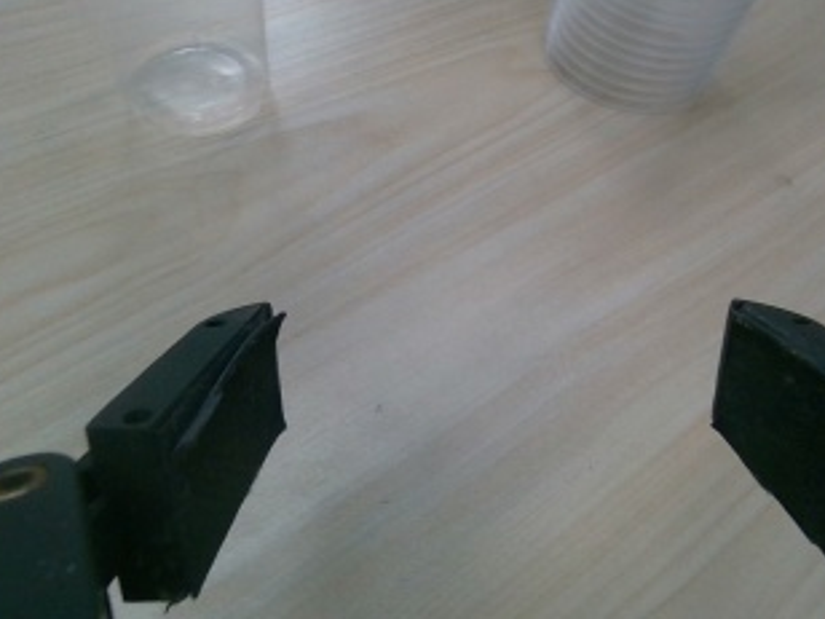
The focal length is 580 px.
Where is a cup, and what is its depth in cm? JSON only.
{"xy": [641, 28], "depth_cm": 19.9}
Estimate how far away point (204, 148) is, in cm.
19.6
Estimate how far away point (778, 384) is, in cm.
8.3
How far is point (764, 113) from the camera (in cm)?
23.6
